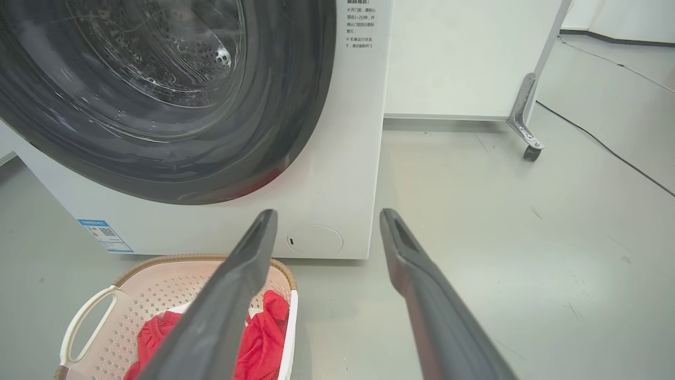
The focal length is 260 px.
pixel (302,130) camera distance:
34.9 centimeters
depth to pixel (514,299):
52.3 centimeters
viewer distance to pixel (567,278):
55.5 centimeters
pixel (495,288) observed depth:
54.1 centimeters
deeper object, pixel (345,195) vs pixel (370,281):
pixel (370,281)
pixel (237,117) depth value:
34.8 centimeters
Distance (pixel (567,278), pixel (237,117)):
72.6 centimeters
